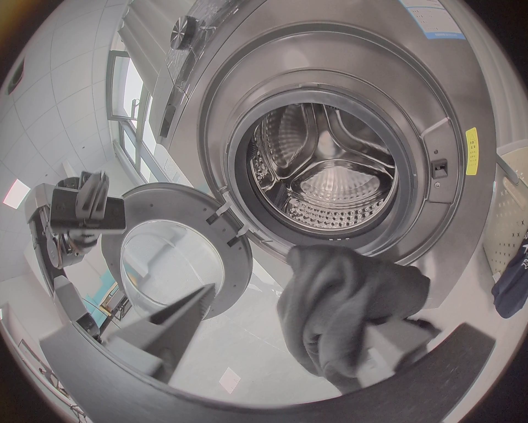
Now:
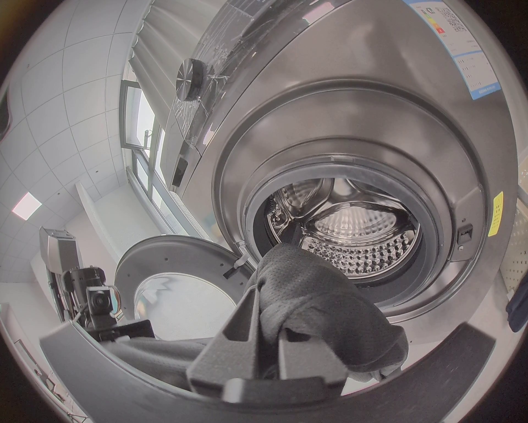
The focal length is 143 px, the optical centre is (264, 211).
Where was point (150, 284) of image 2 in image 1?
[136, 232]
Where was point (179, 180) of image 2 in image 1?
[167, 130]
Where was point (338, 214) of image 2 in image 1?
[322, 174]
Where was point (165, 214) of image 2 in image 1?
hidden
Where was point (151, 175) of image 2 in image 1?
[138, 146]
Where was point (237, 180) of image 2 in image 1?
[221, 119]
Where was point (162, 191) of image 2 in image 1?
[150, 162]
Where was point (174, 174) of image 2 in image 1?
[161, 124]
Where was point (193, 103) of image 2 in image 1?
[185, 51]
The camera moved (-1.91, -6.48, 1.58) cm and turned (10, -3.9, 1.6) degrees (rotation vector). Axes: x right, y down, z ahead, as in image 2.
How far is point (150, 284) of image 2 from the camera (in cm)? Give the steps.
In image 1: (136, 232)
Lens distortion: too large to triangulate
Depth by eye ≈ 26.9 cm
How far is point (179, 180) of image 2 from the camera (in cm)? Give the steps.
In image 1: (167, 130)
Lens distortion: too large to triangulate
Depth by eye ≈ 30.1 cm
